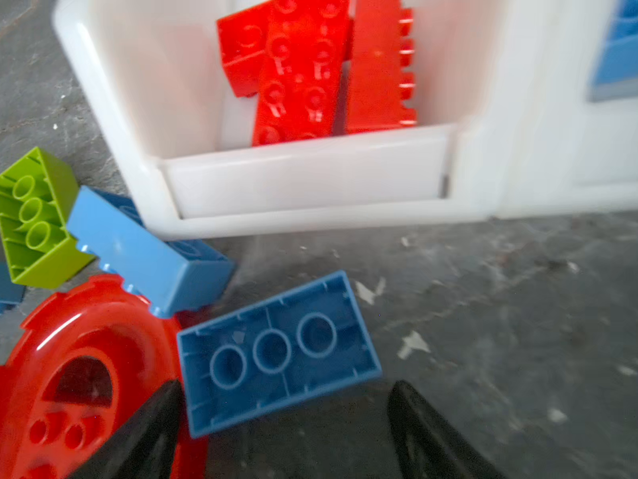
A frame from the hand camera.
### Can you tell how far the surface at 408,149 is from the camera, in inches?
Looks like 3.2 inches.

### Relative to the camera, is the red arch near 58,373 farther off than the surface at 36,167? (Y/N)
N

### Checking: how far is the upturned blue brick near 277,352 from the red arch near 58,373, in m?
Close to 0.092 metres.

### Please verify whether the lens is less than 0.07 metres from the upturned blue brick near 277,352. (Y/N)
N

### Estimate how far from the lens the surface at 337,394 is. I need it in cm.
The camera is 10.3 centimetres from the surface at 337,394.

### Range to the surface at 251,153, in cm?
The camera is 8.5 centimetres from the surface at 251,153.

